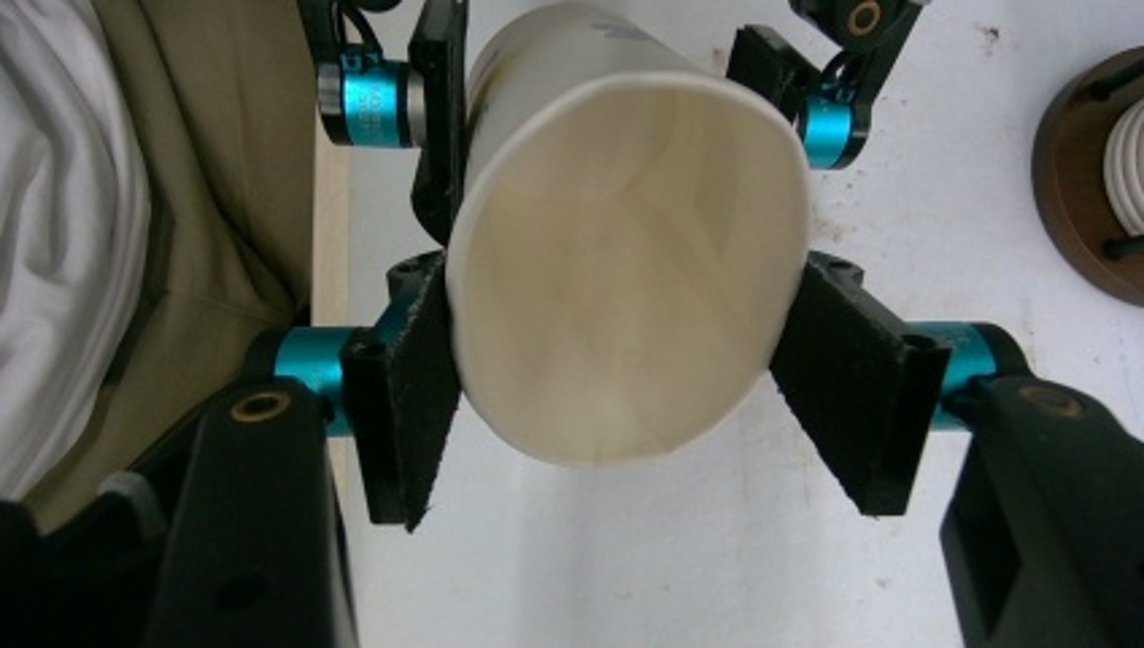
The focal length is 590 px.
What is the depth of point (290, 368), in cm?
7.0
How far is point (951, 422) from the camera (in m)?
0.074
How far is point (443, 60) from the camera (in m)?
0.086
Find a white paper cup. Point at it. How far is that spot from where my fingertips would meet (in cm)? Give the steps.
Where the fingertips would meet: pixel (617, 357), depth: about 11.2 cm
White paper cup: pixel (640, 368), depth: about 11.5 cm
Ahead = object depth - fingertip depth = 11.5 - 11.2 = 0.3 cm
Right of the fingertips: about 0.5 cm
Down from the fingertips: about 0.2 cm
Total distance = sqrt(ahead^2 + right^2 + down^2) = sqrt(0.3^2 + 0.5^2 + 0.2^2) = 0.6 cm
